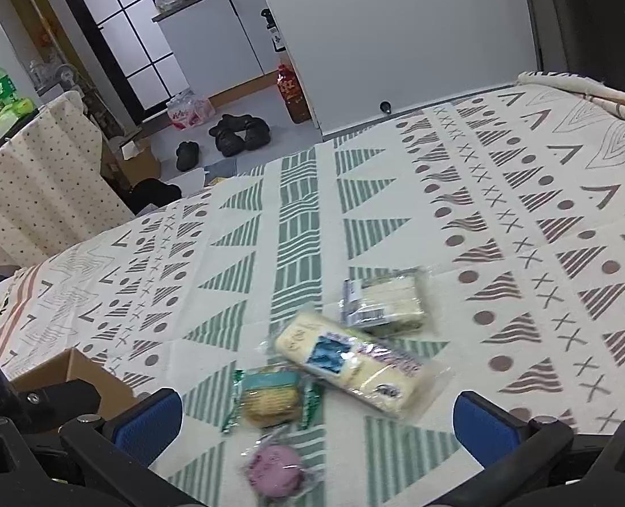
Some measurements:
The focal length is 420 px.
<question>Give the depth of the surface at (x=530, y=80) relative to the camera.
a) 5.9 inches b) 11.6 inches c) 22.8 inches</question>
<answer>c) 22.8 inches</answer>
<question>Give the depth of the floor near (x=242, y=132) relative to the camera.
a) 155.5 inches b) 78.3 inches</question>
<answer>b) 78.3 inches</answer>
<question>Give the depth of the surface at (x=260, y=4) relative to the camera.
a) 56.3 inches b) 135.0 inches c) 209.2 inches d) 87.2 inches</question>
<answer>d) 87.2 inches</answer>
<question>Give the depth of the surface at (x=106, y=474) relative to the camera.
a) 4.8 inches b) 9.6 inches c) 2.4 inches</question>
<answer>c) 2.4 inches</answer>
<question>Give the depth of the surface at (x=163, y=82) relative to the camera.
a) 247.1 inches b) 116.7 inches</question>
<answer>b) 116.7 inches</answer>
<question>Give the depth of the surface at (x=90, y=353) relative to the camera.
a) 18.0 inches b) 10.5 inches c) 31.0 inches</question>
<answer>a) 18.0 inches</answer>
